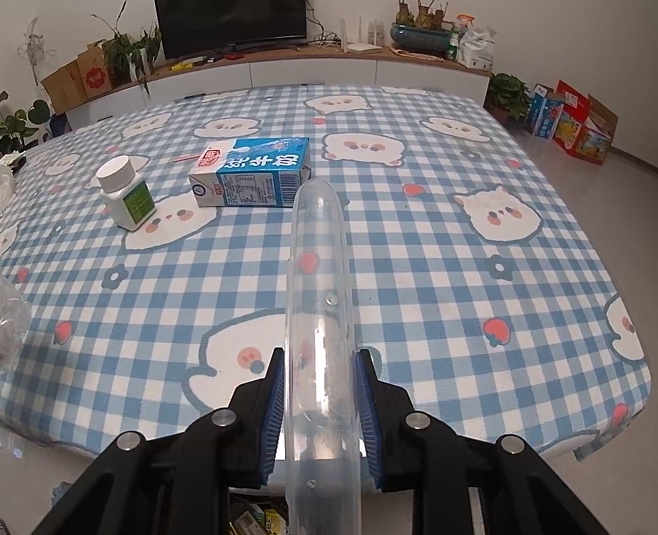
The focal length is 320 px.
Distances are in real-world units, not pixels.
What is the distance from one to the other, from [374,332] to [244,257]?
12.0 centimetres

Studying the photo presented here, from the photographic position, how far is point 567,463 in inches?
18.66

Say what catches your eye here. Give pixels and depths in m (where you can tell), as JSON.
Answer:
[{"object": "bottle", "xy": [127, 194], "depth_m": 0.249}, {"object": "long clear plastic tube", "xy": [320, 307]}, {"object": "carton", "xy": [255, 174], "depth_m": 0.263}]

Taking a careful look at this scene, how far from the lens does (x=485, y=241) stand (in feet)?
0.87

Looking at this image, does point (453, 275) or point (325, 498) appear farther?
point (453, 275)

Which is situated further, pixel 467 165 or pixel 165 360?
pixel 467 165

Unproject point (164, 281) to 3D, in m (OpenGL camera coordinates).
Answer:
(-0.135, -0.011, -0.235)

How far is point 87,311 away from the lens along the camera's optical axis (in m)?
0.21

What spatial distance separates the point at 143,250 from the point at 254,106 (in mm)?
326

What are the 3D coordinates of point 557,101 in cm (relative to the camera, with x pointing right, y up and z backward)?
(137.5, 101.9, -134.2)

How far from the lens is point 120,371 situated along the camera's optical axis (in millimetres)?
184

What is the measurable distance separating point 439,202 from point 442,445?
275 mm

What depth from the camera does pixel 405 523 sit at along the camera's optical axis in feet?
1.46

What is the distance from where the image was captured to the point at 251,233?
270mm

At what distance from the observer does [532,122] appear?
1.50 metres

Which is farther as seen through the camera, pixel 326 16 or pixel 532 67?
pixel 532 67

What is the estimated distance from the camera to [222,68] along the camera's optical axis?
46.20 inches

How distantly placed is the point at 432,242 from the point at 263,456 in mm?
235
